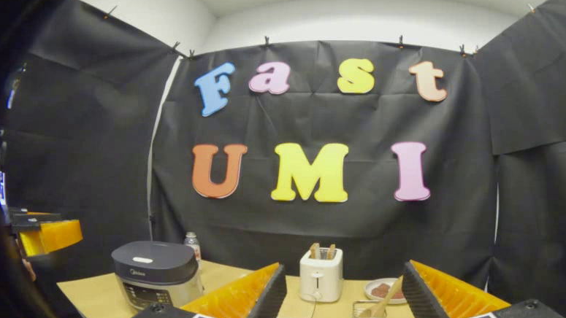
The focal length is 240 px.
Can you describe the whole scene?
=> Black sheets hang around a light wooden table, and colourful letters on the back sheet spell "Fast UMI". On the table are a dark-lidded rice cooker, a bottle, a white toaster with what looks like bread in it, and a plate with something reddish-brown on it. The orange fingers of a gripper reach in from the bottom of the view.
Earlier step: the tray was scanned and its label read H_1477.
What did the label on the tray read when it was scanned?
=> The tray's label read H_1477.
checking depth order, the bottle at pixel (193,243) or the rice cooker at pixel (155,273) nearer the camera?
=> That would be the rice cooker.
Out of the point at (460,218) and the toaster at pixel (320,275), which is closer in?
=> Going with the toaster at pixel (320,275).
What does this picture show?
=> A gripper with orange fingers faces a table holding a rice cooker, a white toaster and a few other items, in front of a black backdrop with colourful letters.
